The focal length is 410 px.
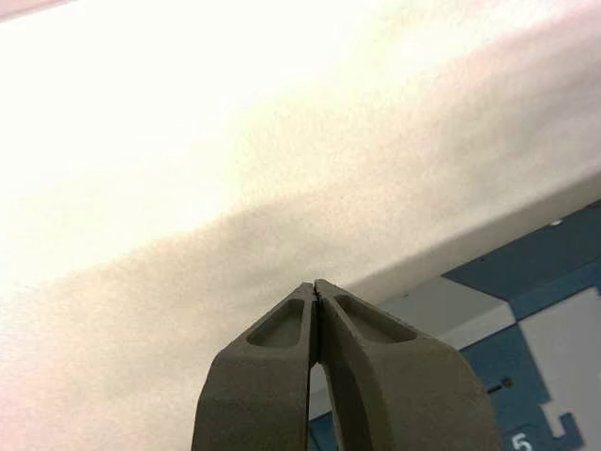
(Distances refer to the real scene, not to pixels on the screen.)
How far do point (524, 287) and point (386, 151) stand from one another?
4.69 inches

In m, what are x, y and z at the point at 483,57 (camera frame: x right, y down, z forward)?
(0.120, -0.111, 0.270)

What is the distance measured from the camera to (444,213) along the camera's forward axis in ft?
0.878

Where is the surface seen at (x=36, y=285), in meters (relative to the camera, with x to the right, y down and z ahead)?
(-0.171, 0.039, 0.255)

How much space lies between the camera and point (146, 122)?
0.847 feet

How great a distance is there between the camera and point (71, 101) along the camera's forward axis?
255 millimetres

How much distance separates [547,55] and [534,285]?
0.174m

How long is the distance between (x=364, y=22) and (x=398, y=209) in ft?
0.407

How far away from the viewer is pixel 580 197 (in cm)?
26.9

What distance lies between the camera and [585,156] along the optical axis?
27.0 cm

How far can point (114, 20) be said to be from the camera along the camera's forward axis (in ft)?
0.841

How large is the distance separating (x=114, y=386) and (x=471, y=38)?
12.90 inches

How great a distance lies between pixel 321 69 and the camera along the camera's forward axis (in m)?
0.264

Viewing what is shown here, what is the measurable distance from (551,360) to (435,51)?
7.69 inches

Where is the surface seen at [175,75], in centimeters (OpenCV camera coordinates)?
(-8.1, -9.7, 25.9)

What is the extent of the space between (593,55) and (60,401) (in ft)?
1.374

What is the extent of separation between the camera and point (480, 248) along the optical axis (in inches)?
10.53

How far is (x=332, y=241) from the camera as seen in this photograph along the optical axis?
0.867 ft
